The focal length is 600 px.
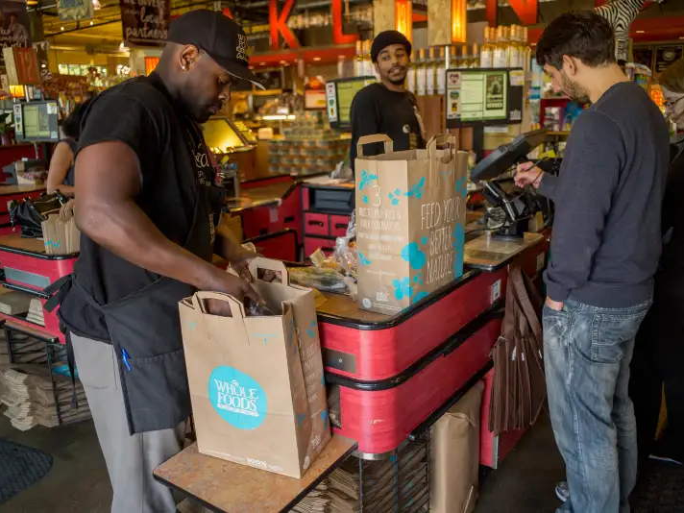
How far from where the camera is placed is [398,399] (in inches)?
74.8

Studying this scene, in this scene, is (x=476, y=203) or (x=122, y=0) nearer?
(x=476, y=203)

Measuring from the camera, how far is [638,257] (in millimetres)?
1901

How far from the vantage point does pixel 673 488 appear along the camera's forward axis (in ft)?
8.78

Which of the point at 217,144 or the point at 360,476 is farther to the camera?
the point at 217,144

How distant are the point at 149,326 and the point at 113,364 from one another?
0.73 feet

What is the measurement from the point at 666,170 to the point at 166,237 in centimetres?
155

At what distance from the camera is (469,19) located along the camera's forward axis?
1207cm

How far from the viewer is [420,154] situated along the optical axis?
7.16 feet

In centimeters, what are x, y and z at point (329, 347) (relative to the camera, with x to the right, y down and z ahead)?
(-4, 29, 189)

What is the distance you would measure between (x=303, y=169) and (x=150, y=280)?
7.12 metres

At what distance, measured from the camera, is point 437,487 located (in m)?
2.32

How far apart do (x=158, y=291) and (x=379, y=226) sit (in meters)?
0.68

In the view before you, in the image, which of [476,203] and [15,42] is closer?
[476,203]

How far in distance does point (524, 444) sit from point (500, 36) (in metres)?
3.51

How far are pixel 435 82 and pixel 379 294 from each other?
399 centimetres

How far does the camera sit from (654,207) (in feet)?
6.17

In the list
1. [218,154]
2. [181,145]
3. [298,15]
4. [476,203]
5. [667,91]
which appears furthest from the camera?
[298,15]

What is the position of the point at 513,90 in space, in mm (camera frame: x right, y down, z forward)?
(1329, -1284, 4642)

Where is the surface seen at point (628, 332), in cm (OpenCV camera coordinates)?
(95, 25, 200)

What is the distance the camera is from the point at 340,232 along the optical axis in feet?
17.3

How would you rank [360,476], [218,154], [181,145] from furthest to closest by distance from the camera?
[218,154] > [360,476] > [181,145]

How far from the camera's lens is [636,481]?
270 centimetres
